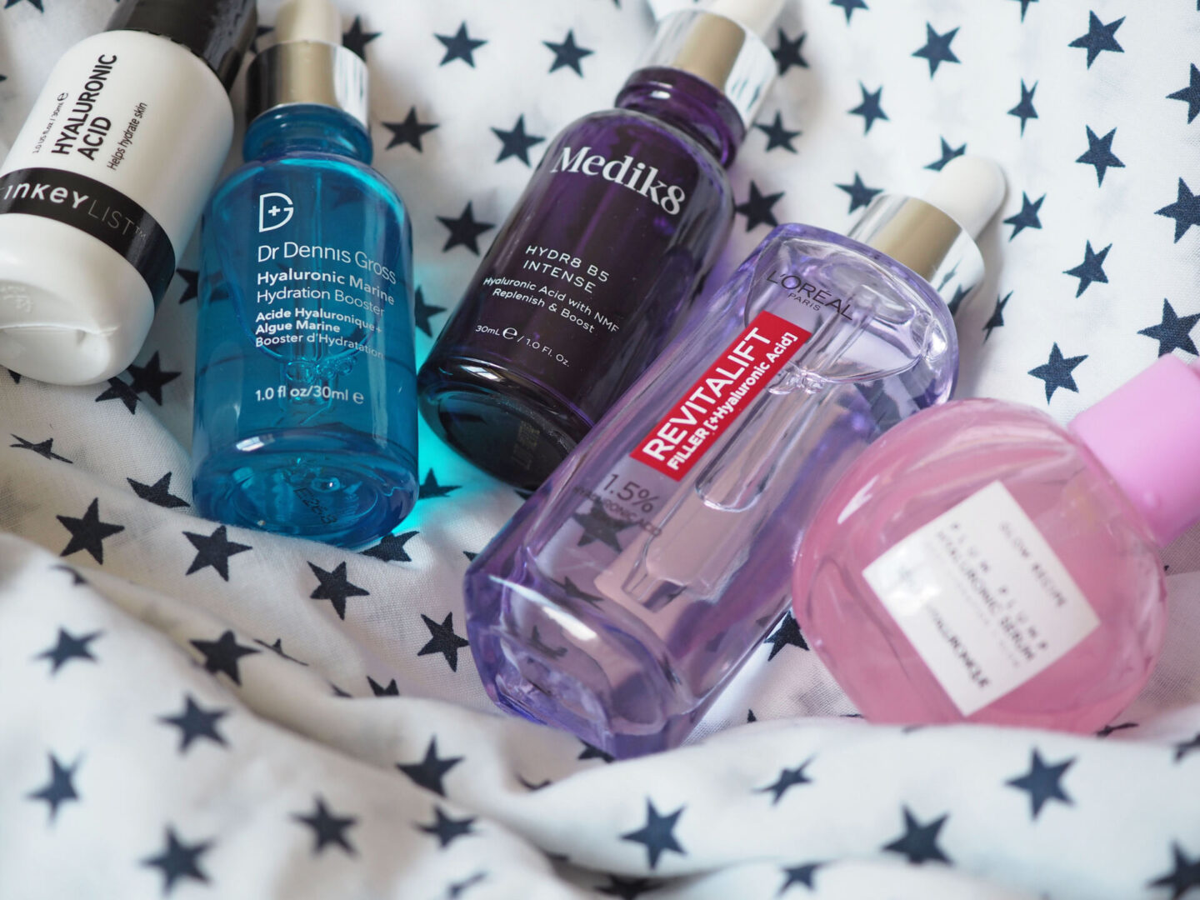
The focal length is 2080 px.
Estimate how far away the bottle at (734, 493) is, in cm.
31.3
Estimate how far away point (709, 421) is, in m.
0.298
